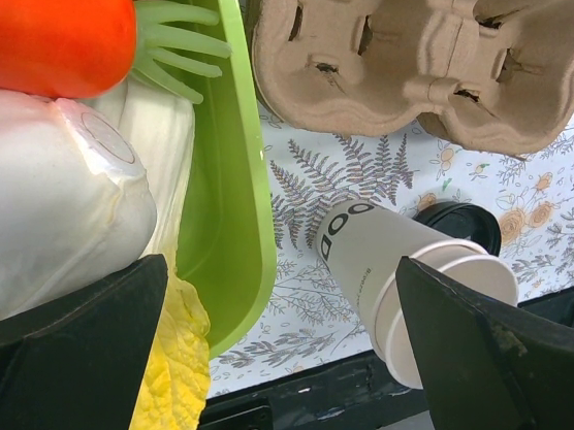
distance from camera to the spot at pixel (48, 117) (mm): 114
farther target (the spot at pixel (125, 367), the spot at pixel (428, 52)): spot at pixel (428, 52)
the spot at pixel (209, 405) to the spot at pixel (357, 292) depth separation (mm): 121
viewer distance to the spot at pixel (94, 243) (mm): 115
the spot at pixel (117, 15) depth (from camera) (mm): 112
